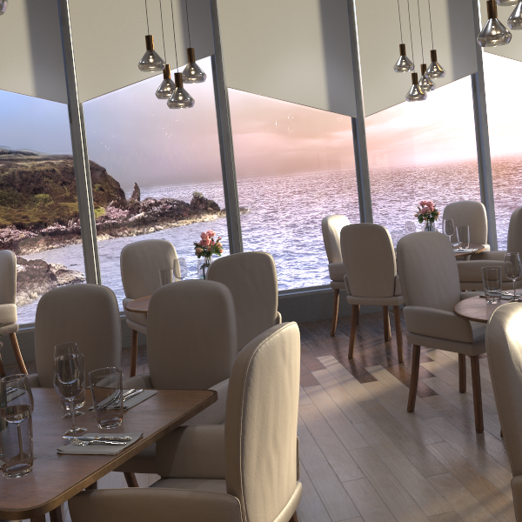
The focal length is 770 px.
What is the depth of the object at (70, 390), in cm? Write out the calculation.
Endpoints: (67, 352), (71, 438)
True size ≈ 27.2 cm
Size in the image = sqrt((71 - 67)^2 + (438 - 352)^2) = 86 px
Distance = focal length * true size / size in the image = 770 * 27.2 / 86 = 243.5 cm
